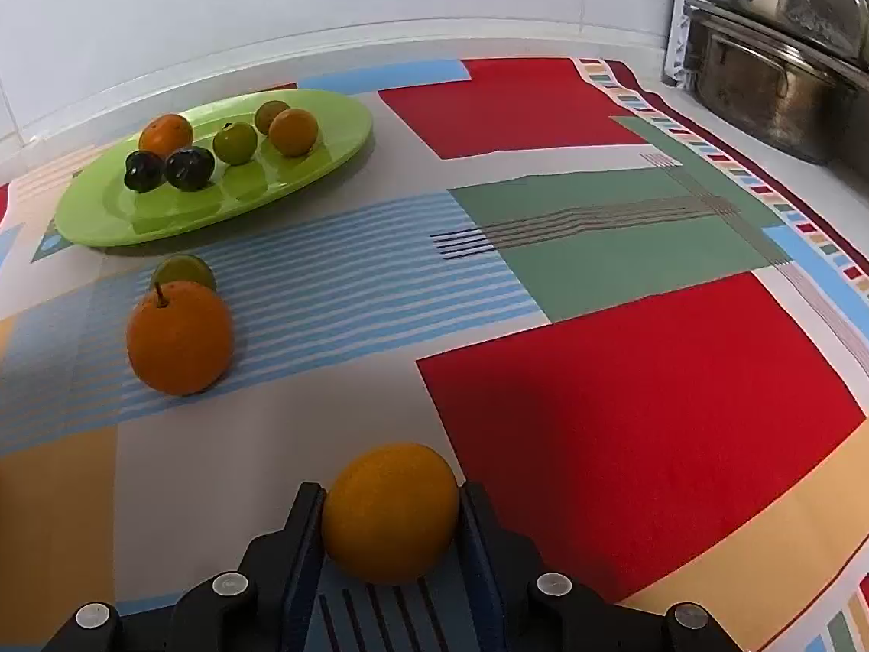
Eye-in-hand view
Q: Which side of the larger orange near (177, 335), right or left from the camera's view, is nearer to the yellow fruit near (393, 507) for a hand to reach in?
A: right
Q: Someone named the side of the larger orange near (177, 335) that the yellow fruit near (393, 507) is on and got it right. Which side did they name, left or right?
A: right
Q: Pushing the green plate near (97, 214) from its left side in the image, would it travel toward the middle or the edge of the photo?
A: the middle
Q: If y coordinates were measured upward from the bottom edge of the photo, which of the yellow fruit near (393, 507) or the larger orange near (177, 335) would have the larger y?
A: the larger orange
Q: If pixel rows were numbered from the bottom of the photo upward, which of the yellow fruit near (393, 507) or the larger orange near (177, 335) would sit on a higher-numbered row?
A: the larger orange
